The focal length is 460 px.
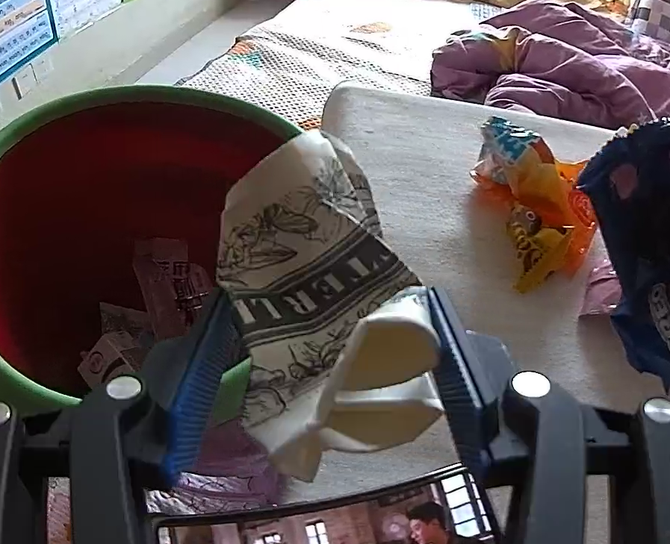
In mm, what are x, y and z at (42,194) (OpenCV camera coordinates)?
(-213, -47, 283)

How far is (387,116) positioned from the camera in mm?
392

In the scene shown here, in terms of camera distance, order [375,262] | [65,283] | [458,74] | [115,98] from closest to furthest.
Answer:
[375,262] → [115,98] → [65,283] → [458,74]

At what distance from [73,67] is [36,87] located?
0.687ft

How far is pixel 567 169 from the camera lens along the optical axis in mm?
319

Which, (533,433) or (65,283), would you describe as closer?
(533,433)

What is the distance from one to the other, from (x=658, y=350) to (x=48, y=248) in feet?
1.26

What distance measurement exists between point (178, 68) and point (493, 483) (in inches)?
87.12

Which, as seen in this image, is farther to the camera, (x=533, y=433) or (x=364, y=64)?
(x=364, y=64)

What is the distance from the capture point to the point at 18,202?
0.26 meters

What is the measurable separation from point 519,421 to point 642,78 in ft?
4.23

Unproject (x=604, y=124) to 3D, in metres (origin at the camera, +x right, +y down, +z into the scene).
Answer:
(0.549, -0.272, 0.779)

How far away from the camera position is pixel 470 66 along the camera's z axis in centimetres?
97.6

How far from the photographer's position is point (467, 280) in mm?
293

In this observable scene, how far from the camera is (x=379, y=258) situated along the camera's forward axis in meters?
0.11

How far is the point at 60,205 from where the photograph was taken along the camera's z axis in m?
0.30

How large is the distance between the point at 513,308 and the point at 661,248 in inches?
5.62

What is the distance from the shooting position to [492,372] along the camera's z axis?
0.09 m

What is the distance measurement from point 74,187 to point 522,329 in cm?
33.3

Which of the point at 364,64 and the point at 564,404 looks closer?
the point at 564,404

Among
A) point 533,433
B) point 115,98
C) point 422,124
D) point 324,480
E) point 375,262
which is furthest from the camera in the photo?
point 422,124

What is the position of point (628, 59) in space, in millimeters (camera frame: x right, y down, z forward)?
(845, -557, 1005)

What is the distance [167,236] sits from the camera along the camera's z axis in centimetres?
40.2
